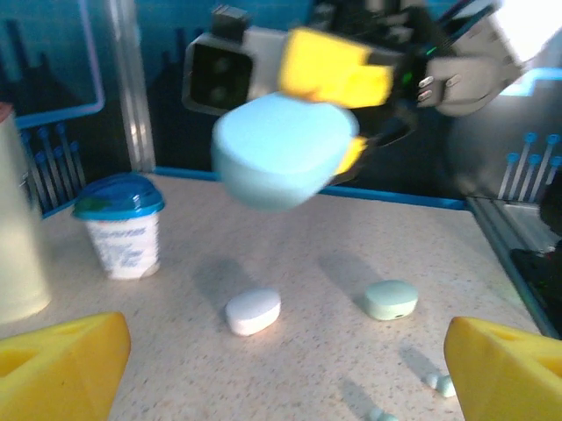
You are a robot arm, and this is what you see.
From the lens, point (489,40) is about two hundred forty-seven millimetres away.
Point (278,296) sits three hundred sixty-three millimetres from the camera.
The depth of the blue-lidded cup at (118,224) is three hundred seventy-seven millimetres.
